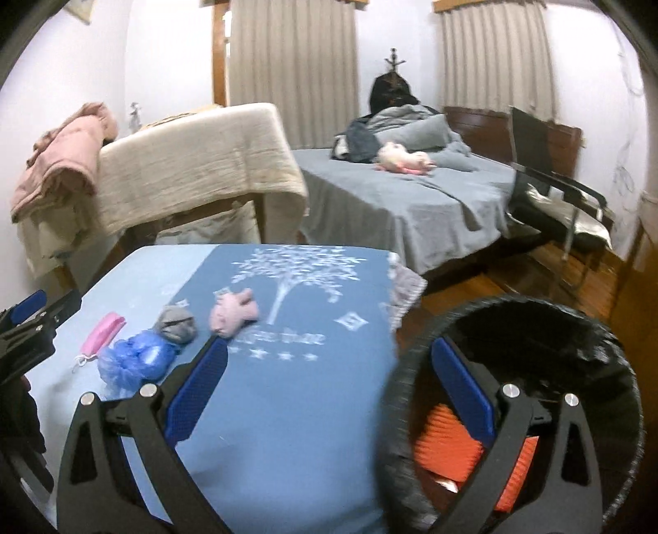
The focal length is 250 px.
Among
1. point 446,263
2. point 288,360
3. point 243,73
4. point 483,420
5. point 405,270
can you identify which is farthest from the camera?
point 243,73

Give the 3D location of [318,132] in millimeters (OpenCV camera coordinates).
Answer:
(-128, -1513, 2501)

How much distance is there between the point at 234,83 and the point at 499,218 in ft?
8.321

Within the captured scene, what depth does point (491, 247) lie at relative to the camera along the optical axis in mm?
1105

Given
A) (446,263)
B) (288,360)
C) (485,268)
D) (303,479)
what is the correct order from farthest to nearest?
(485,268) → (446,263) → (288,360) → (303,479)

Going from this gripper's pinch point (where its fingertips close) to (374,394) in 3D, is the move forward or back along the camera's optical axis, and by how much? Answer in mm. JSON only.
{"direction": "forward", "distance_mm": 79}

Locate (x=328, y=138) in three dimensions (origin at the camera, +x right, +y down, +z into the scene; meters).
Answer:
(-0.024, -1.479, 2.580)

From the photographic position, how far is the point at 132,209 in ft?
1.849

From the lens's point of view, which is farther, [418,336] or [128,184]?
[128,184]

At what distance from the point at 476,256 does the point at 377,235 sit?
602mm

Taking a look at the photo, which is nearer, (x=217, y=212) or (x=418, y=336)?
(x=418, y=336)

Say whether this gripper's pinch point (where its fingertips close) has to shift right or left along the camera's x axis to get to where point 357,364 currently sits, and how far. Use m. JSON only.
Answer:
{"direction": "right", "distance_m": 0.026}

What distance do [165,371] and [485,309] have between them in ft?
1.256

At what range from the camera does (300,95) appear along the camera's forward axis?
2200 millimetres

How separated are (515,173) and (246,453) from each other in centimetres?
134.4

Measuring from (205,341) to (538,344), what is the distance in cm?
44.7

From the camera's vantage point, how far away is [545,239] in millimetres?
1411

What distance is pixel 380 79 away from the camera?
92.57 inches

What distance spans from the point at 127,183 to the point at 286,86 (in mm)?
2276

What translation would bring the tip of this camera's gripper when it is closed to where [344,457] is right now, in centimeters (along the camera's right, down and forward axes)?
(1.0, 11.2, 2.8)

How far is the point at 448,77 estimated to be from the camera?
6.818 feet

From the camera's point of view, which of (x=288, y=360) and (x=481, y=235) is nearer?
(x=288, y=360)

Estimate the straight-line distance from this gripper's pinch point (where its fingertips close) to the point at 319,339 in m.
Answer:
0.146

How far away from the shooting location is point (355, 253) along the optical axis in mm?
419

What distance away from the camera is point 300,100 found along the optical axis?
2226 millimetres

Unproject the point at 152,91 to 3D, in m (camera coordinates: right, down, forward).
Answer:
(-1.766, -1.760, 1.543)

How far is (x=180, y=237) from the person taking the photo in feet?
5.756
